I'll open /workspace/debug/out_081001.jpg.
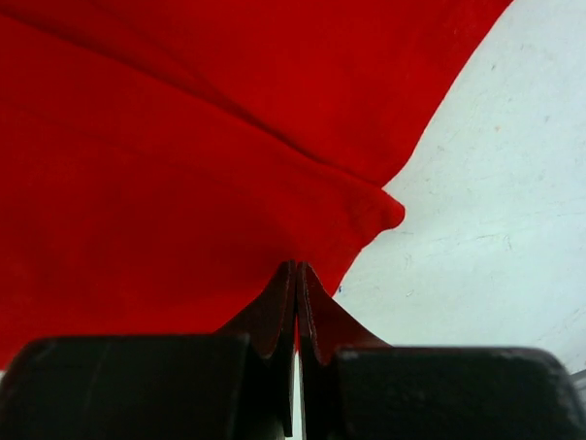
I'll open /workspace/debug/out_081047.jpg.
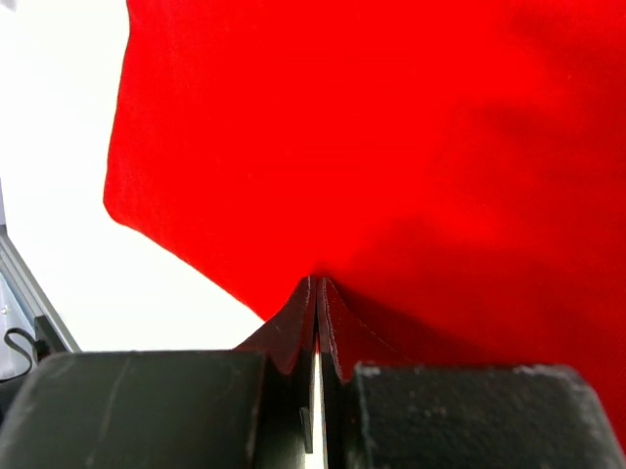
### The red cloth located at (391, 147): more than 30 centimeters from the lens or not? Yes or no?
no

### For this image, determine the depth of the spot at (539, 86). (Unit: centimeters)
Measured from the camera, the spot at (539, 86) is 8.6 centimeters away.

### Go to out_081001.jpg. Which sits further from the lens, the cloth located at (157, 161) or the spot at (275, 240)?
Between the spot at (275, 240) and the cloth located at (157, 161), the greater distance from the camera belongs to the spot at (275, 240).

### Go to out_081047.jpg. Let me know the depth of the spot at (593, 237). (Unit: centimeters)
The spot at (593, 237) has a depth from the camera of 8.6 centimeters.

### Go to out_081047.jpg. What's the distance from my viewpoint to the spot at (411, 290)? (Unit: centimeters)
The spot at (411, 290) appears at a camera distance of 11.7 centimeters.

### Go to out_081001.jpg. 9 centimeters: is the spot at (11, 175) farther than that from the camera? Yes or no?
yes

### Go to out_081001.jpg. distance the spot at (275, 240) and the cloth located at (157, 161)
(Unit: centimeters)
The segment joining the spot at (275, 240) and the cloth located at (157, 161) has a length of 5.3 centimeters.

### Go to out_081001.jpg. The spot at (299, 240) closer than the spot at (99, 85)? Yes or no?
no

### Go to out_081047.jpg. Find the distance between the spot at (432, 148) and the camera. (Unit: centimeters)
The camera sees the spot at (432, 148) at a depth of 10.5 centimeters.

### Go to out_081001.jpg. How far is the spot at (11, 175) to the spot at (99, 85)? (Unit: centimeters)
Measured point to point, the spot at (11, 175) and the spot at (99, 85) are 3.9 centimeters apart.

